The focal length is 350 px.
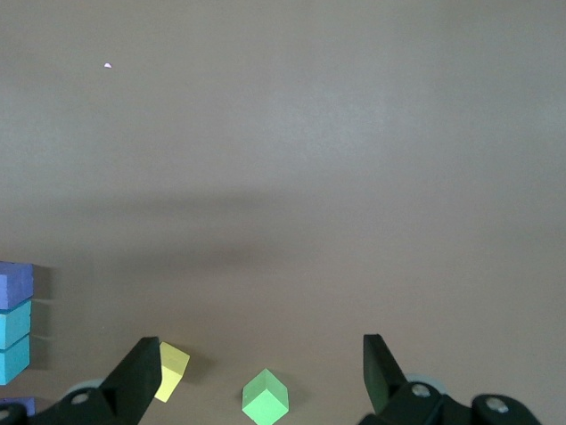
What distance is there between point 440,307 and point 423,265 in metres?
0.090

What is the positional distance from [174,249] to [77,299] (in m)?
0.200

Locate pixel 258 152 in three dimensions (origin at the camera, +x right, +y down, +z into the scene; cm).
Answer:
(-4.0, -10.1, 58.3)

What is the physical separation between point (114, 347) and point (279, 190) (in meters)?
0.420

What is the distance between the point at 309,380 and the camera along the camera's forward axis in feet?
2.146

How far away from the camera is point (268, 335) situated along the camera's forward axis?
637 millimetres

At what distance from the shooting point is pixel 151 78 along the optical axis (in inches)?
22.02

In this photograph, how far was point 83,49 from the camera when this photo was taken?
54.9 centimetres

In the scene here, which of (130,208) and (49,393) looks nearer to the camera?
(130,208)

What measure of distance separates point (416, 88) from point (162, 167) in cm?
44.6

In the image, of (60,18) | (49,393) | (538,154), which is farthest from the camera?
(49,393)

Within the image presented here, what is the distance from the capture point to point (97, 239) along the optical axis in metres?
0.599

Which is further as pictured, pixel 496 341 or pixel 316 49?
pixel 496 341

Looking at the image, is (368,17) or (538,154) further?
(538,154)

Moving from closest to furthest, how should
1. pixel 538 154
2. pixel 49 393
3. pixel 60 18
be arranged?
pixel 60 18
pixel 538 154
pixel 49 393

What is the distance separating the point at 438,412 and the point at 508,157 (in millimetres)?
630

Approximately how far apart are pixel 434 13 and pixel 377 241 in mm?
386

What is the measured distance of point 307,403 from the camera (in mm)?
662

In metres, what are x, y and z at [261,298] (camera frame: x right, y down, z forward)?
(-0.039, 0.155, 0.624)

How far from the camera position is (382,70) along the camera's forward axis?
22.32 inches

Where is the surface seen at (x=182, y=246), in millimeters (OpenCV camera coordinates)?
(-176, 59, 605)

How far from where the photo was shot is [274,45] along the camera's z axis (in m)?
0.556

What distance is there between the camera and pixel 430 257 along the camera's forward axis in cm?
62.1
